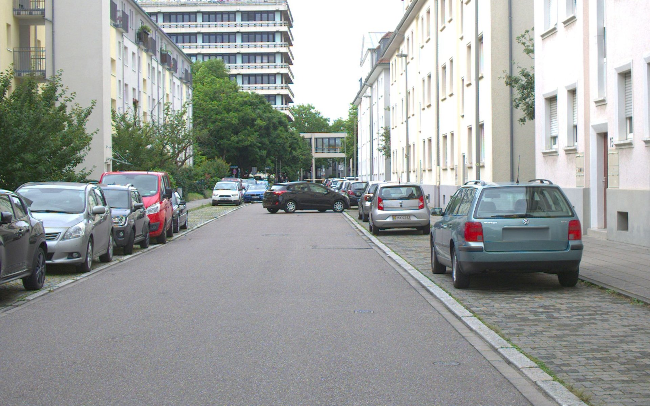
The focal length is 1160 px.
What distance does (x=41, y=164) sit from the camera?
39239 mm

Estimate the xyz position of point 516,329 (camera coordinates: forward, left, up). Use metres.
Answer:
(12.00, -2.00, -1.34)

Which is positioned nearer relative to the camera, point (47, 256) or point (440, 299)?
point (440, 299)

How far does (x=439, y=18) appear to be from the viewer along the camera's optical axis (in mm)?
56388

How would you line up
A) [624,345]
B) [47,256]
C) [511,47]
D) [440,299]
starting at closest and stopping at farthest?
[624,345], [440,299], [47,256], [511,47]

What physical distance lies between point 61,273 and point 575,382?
1359 centimetres

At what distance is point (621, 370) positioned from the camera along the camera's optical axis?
9108 mm

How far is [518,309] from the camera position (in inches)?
533

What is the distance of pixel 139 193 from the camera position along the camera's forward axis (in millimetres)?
27757

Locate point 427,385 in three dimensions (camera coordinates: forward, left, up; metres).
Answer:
(8.67, -0.78, -1.39)

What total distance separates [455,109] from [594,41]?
80.6ft

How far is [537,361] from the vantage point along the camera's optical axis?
31.9 feet

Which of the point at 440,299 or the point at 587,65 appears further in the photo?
the point at 587,65

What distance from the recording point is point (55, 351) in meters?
10.9

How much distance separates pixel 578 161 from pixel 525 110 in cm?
1044

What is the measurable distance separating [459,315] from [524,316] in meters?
0.74

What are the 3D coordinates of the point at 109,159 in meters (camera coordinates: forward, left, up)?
(52.76, 9.72, 1.79)

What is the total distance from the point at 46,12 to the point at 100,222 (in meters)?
33.8

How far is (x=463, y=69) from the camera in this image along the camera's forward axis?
47.7 meters

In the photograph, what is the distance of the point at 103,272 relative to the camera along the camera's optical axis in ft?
68.9

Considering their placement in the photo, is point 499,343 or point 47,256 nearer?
point 499,343

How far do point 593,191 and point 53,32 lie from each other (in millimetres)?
38899

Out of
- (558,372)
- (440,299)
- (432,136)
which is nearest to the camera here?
(558,372)
